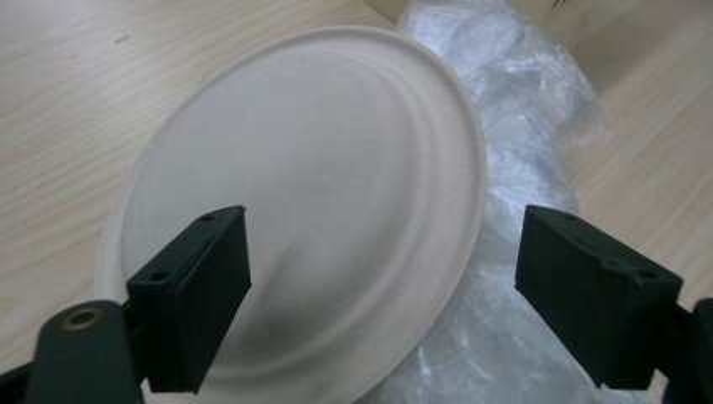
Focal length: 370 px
Q1. Which is the closer of the two, the point at (589, 359) or the point at (170, 105)? Tell me briefly.
A1. The point at (589, 359), it seems.

Q2. Which is the closer of the two, the point at (120, 133) or the point at (464, 322)? Tell me briefly.
A2. The point at (464, 322), it seems.

Q3. Which is the closer of the two, the point at (202, 59) or the point at (150, 297)? Tell me briefly.
A3. The point at (150, 297), it seems.

Q4. does the camera sit more than 20 centimeters from the point at (259, 234)
A4. no

